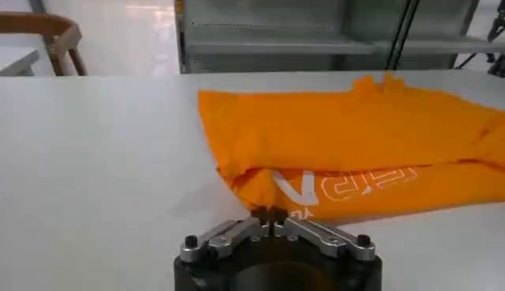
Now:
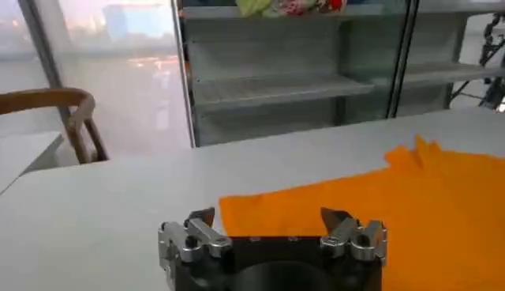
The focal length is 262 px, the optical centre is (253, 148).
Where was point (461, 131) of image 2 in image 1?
[449, 89]
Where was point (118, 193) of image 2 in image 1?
[92, 103]
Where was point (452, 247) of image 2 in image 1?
[412, 174]
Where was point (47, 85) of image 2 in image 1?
[30, 10]
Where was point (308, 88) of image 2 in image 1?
[306, 42]
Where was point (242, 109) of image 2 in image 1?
[237, 60]
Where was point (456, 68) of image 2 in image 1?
[462, 40]
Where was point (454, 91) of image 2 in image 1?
[457, 63]
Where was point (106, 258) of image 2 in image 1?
[70, 152]
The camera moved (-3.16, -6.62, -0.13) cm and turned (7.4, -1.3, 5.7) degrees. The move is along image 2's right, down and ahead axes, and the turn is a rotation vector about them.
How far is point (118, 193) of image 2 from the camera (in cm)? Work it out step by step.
Match in image 1: (92, 103)
Lens distortion: small
Corrected for the turn = (92, 103) rotated by (-7.4, 1.3, -5.7) degrees = (100, 153)
Disparity in y = 153 - 193 = -40 px
Pixels from centre = 153 - 148 = 5 px
Depth = (focal length * move down - pixels from centre * move ahead) / disparity = (262 * (-6.62) - 5 * (-0.13)) / (-40) = (-1734.44 - (-0.65)) / (-40) = -1733.79 / (-40) = 43.3 cm
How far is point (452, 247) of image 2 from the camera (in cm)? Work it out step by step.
Match in image 1: (412, 174)
Lens distortion: small
Corrected for the turn = (412, 174) rotated by (-7.4, 1.3, -5.7) degrees = (427, 192)
Disparity in y = 192 - 247 = -55 px
Pixels from centre = 192 - 148 = 44 px
Depth = (focal length * move down - pixels from centre * move ahead) / disparity = (262 * (-6.62) - 44 * (-0.13)) / (-55) = (-1734.44 - (-5.72)) / (-55) = -1728.72 / (-55) = 31.4 cm
